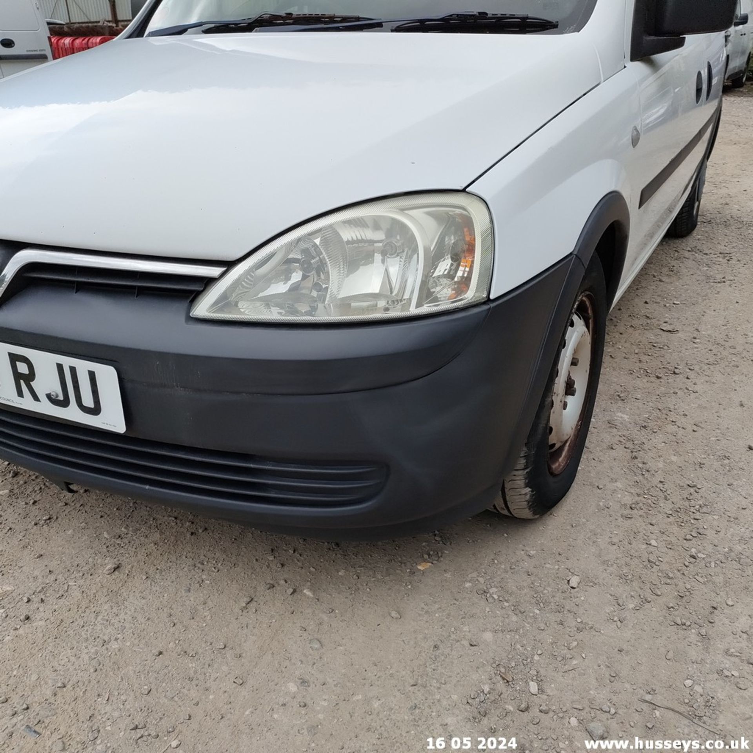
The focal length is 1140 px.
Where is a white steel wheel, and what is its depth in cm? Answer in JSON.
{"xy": [562, 409], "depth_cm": 253.4}
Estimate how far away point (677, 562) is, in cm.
250.0
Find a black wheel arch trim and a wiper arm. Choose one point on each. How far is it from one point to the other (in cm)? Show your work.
Black wheel arch trim: at (568, 293), depth ≈ 225.5 cm
Wiper arm: at (257, 22), depth ≈ 283.4 cm
Gap in the image plane ≈ 98.4 cm
Depth gap = 283.4 - 225.5 = 57.9 cm
Distance = √(gap in the image plane² + depth gap²) = √(98.4² + 57.9²) = 114.2 cm
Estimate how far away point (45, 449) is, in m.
2.296
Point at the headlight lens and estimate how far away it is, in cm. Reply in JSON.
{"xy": [365, 265], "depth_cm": 205.5}
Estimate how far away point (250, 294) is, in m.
2.044
